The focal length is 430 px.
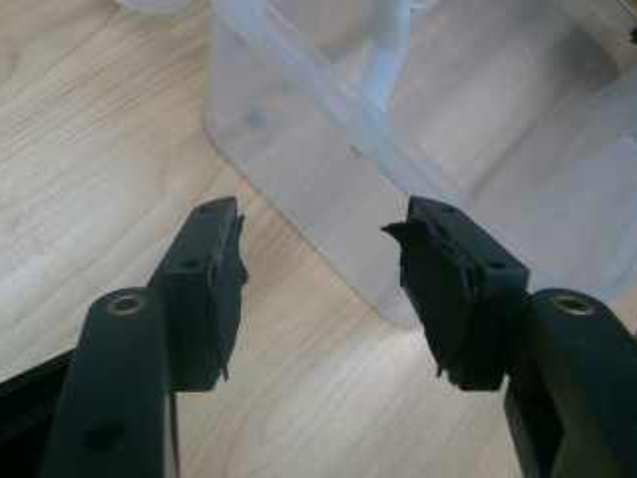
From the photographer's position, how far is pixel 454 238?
9.1 centimetres

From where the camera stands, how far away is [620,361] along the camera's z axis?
63 millimetres

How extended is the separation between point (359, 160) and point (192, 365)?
0.106 metres

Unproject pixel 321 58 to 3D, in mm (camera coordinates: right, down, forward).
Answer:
(1, -56, 135)

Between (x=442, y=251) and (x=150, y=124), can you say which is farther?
(x=150, y=124)

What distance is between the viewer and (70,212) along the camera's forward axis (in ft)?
0.649

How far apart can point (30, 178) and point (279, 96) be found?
0.421 feet

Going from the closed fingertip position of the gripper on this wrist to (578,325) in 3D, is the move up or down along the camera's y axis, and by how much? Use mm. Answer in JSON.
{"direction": "down", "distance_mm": 18}

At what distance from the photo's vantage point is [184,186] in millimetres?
219

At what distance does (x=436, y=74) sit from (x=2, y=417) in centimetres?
30.0

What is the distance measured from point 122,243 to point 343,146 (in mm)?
115

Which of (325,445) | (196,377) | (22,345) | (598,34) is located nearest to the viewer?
(196,377)

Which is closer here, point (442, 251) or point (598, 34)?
point (442, 251)

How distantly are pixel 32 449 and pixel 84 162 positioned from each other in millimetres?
179

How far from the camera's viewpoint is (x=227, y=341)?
89mm

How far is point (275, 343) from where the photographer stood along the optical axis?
20.7 centimetres

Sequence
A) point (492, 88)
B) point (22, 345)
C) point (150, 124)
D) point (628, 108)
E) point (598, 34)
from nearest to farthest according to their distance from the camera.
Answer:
point (22, 345), point (150, 124), point (628, 108), point (492, 88), point (598, 34)

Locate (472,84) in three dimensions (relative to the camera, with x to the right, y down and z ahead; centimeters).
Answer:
(10.5, -10.6, 30.3)

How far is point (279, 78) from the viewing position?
0.162 meters

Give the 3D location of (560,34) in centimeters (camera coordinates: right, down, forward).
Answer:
(18.9, -16.0, 34.9)

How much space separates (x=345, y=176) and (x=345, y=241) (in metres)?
0.045

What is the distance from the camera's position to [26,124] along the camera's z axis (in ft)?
0.670

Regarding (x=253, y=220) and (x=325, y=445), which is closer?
(x=325, y=445)

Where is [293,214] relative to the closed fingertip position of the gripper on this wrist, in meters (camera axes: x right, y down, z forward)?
(-0.011, -0.008, 0.114)

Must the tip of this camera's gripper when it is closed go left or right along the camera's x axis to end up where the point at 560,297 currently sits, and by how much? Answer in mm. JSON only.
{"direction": "right", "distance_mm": 44}

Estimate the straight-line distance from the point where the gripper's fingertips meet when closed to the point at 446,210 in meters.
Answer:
0.033

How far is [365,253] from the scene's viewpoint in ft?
0.692
